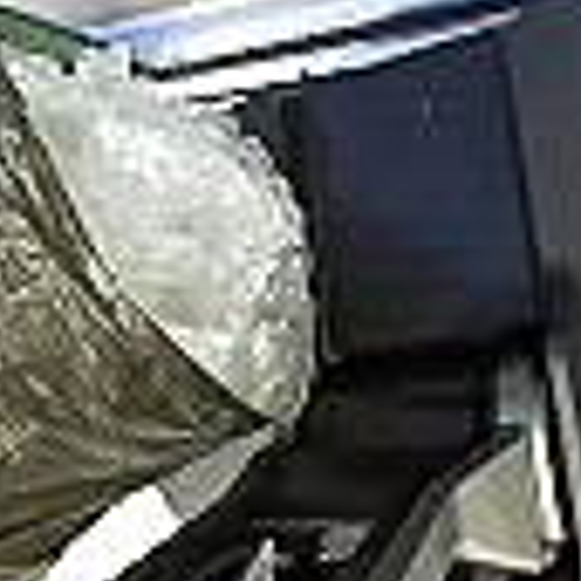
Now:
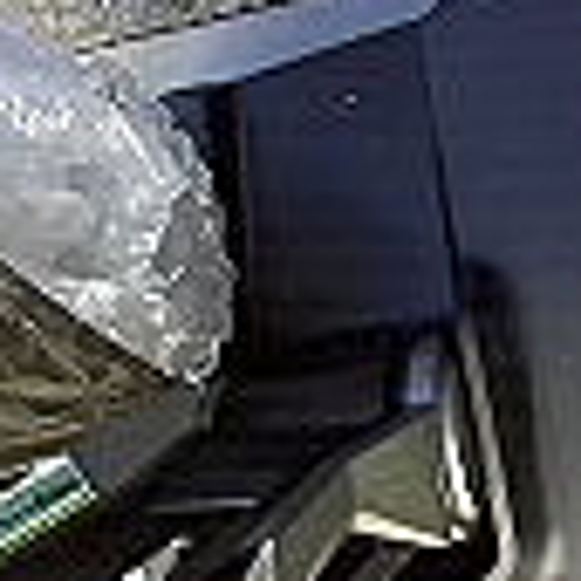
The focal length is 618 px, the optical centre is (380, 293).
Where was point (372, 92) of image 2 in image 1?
[448, 99]
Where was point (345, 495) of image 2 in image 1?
[451, 523]
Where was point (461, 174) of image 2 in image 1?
[545, 189]
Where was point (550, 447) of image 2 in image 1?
out of view
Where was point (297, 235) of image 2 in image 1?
[369, 246]
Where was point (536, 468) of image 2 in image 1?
out of view
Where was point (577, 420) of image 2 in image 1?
out of view
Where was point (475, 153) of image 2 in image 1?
[560, 169]
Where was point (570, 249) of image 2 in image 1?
out of view
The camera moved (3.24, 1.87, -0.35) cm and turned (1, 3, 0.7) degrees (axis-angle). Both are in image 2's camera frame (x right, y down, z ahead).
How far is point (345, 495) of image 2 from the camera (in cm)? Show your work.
Match in image 1: (451, 523)
Lens distortion: small
Without the rotation = (451, 523) rotated by (-1, -3, -0.7) degrees = (422, 534)
Shift in x = 422 - 345 = 77 px
Pixels from centre = 422 - 380 = 42 px
Depth = (focal length * move right - pixels from centre * move ahead) / shift = (618 * 3.24 - 42 * (-0.35)) / 77 = (2002.32 - (-14.7)) / 77 = 2017.02 / 77 = 26.2 cm
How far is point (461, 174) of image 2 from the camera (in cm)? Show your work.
Match in image 1: (545, 189)
Lens distortion: small
Without the rotation = (545, 189) rotated by (-1, -3, -0.7) degrees = (509, 199)
Shift in x = 509 - 461 = 48 px
Pixels from centre = 509 - 380 = 129 px
Depth = (focal length * move right - pixels from centre * move ahead) / shift = (618 * 3.24 - 129 * (-0.35)) / 48 = (2002.32 - (-45.15)) / 48 = 2047.47 / 48 = 42.7 cm
